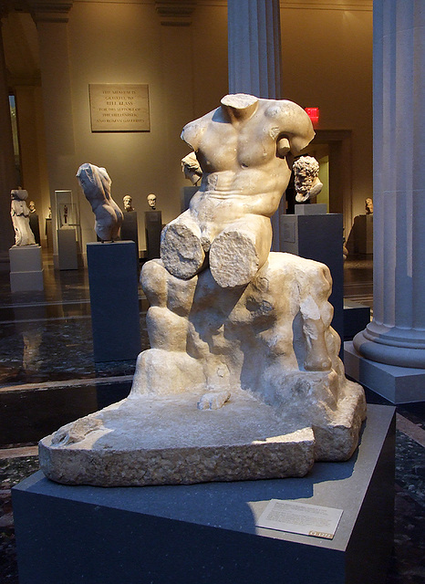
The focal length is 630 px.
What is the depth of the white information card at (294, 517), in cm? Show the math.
Endpoints: (261, 513), (337, 526)
Physical size ≈ 25.2 cm
Apparent size = √((337 - 261)² + (526 - 513)²) = 77 px
Distance from the camera = focal length × physical size / apparent size = 630 × 25.2 / 77 = 206.2 cm
